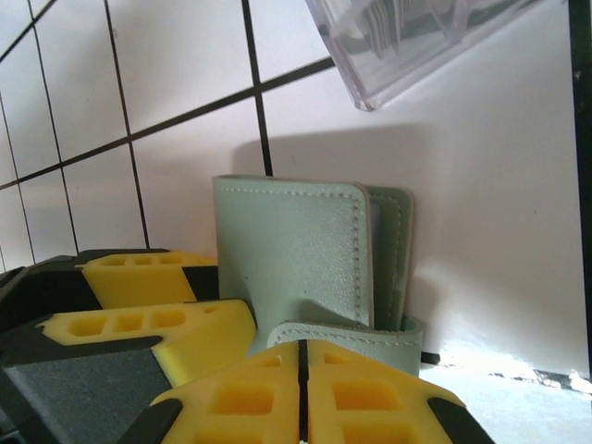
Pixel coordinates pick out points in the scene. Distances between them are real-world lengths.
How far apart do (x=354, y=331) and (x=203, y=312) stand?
0.05 metres

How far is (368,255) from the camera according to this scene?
0.334ft

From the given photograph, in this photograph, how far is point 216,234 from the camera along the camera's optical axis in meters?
0.15

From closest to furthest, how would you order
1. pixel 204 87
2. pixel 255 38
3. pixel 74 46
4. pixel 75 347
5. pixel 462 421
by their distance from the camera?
1. pixel 462 421
2. pixel 75 347
3. pixel 255 38
4. pixel 204 87
5. pixel 74 46

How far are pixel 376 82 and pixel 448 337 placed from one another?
0.268ft

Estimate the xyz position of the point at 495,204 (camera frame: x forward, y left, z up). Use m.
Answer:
(0.099, -0.054, 0.006)

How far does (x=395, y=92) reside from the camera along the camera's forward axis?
0.359 feet

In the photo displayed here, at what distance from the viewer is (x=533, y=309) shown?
0.319 feet

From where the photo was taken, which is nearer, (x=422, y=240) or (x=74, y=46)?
(x=422, y=240)

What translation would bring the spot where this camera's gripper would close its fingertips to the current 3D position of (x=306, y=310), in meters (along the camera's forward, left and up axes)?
(0.025, -0.001, 0.007)

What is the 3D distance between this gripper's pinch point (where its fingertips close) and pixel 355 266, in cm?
2.9

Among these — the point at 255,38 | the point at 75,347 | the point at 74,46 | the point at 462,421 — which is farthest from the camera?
the point at 74,46

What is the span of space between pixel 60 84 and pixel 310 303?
0.24 metres

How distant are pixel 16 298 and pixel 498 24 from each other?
0.579 ft

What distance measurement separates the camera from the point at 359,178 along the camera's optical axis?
12.2 centimetres

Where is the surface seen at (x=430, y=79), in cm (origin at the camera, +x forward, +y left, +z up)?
(10.4, -3.9, 4.2)

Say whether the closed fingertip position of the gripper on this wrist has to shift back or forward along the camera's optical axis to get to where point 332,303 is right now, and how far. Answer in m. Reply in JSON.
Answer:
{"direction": "forward", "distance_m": 0.018}

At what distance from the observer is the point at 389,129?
0.11 m

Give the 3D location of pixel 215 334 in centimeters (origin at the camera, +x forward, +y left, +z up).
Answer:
(11.7, 2.6, -3.5)

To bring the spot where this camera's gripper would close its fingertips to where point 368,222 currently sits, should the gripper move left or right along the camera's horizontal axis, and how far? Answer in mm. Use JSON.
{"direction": "right", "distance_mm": 18}

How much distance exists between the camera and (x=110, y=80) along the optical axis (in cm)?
20.6

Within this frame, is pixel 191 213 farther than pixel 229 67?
Yes

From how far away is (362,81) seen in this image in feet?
0.38

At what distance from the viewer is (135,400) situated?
102 mm

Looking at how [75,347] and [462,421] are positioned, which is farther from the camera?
[75,347]

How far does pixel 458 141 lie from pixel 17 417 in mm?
142

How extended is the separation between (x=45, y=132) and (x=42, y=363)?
0.24m
